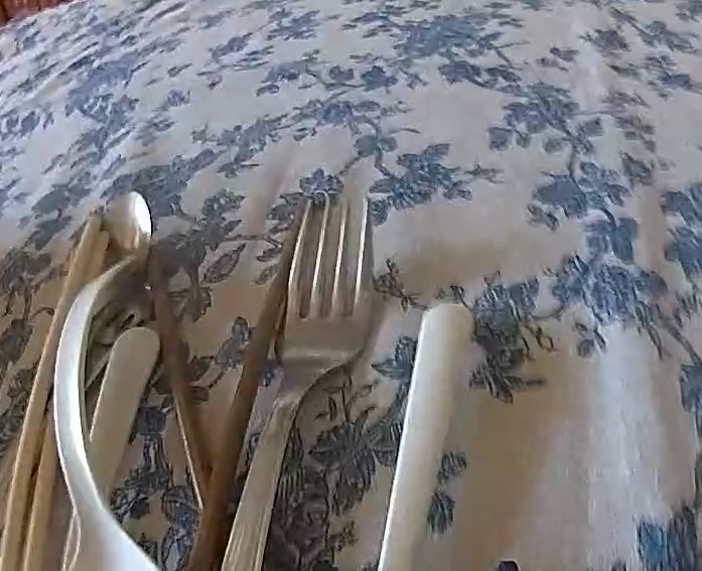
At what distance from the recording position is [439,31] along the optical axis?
0.347 meters

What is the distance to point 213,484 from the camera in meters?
0.146

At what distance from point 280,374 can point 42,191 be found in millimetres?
198

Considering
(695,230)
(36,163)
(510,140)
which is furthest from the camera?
(36,163)

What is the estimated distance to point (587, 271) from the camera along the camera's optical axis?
182 millimetres

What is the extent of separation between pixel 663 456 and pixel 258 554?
0.326ft

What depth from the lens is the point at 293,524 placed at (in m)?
0.137

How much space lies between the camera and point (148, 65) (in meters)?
0.395

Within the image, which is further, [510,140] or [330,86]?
[330,86]

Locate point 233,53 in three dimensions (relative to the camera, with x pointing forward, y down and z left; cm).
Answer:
(37.2, -15.0, 7.6)

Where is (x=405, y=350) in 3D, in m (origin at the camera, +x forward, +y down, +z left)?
(0.169, 0.018, -0.015)

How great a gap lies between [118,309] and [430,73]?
19.1cm

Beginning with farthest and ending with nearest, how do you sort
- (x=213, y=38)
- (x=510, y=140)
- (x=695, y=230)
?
(x=213, y=38)
(x=510, y=140)
(x=695, y=230)

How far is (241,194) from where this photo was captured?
0.243m

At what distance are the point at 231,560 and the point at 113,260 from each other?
0.127 metres

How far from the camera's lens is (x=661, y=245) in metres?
0.187

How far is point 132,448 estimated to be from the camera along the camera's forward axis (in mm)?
161

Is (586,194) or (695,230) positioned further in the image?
(586,194)

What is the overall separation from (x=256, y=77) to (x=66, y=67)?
22.7 cm

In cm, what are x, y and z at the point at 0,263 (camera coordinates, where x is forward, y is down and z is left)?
(24.9, -1.8, 15.7)

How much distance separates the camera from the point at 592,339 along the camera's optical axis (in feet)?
0.532

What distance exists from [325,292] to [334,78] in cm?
16.2

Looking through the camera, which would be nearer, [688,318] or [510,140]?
[688,318]
